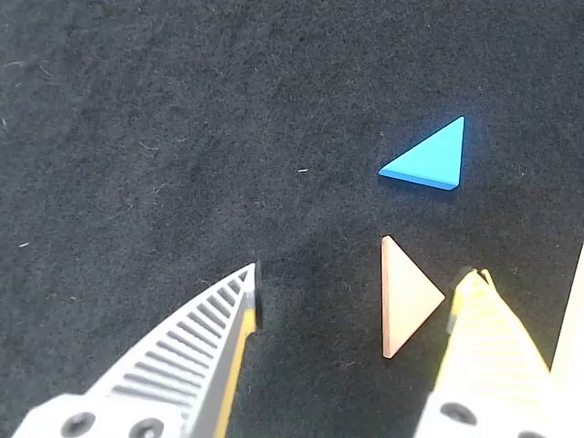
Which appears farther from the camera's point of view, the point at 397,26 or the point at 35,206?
the point at 397,26

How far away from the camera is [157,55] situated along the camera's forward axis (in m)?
0.18

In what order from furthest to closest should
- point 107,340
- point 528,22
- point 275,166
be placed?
point 528,22 > point 275,166 > point 107,340

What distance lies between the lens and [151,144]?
173 mm

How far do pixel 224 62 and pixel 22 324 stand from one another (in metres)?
0.13

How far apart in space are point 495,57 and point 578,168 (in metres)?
0.07

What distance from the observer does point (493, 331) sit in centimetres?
10.4

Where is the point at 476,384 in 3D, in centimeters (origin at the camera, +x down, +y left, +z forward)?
(3.6, -4.1, 8.9)

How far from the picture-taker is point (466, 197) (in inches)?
7.34

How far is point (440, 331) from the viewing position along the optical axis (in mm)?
173

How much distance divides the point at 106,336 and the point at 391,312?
11.0 cm

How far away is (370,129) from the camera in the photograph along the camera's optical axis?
0.19m

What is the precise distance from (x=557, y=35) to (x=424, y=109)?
8.7 cm

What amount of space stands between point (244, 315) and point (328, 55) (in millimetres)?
130

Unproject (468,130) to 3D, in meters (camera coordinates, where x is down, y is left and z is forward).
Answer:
(-0.039, -0.086, 0.193)

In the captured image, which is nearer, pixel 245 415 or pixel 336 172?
pixel 245 415

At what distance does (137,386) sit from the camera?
8.7cm

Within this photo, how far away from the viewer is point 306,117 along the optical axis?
18.4cm

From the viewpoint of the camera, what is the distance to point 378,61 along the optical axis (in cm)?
19.4

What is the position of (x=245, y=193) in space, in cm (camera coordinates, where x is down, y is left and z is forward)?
(-0.8, 1.5, 17.4)

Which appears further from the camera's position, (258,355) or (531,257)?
(531,257)

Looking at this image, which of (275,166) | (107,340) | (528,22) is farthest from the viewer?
(528,22)

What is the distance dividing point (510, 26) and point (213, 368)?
215mm
